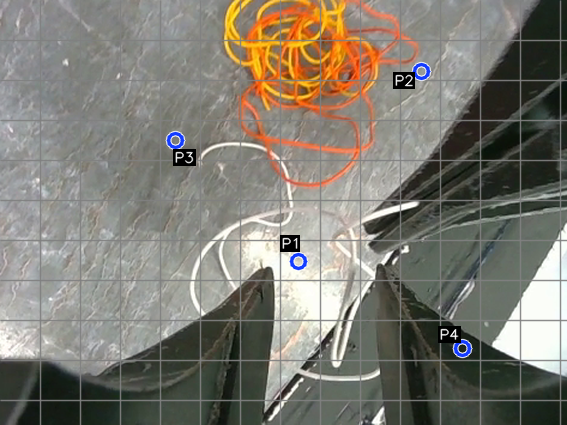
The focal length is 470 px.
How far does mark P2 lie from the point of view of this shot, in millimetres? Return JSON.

{"result_mm": 344}

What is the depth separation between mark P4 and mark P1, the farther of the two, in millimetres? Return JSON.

{"result_mm": 218}

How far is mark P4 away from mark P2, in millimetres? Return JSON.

{"result_mm": 303}

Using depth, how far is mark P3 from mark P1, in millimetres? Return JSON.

{"result_mm": 104}

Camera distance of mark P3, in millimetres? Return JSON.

{"result_mm": 275}

